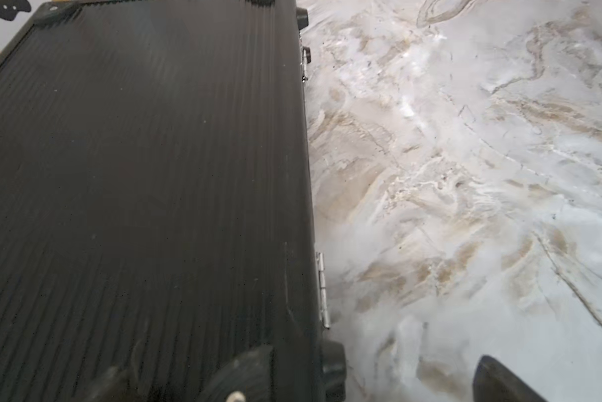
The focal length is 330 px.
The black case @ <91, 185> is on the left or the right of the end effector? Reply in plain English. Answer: To reach the black case @ <91, 185>, the hand has to go left.
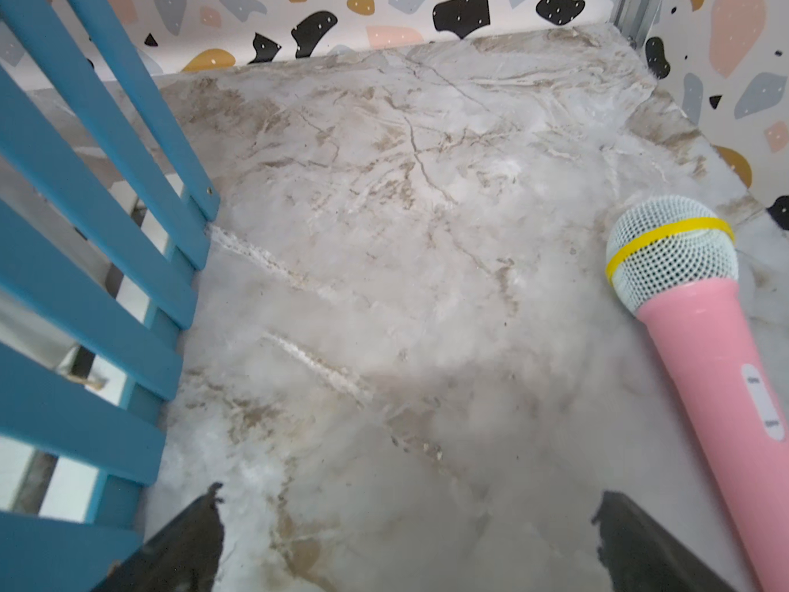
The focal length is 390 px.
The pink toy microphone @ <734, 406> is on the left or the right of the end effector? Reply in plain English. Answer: To reach the pink toy microphone @ <734, 406>, the hand has to go right.
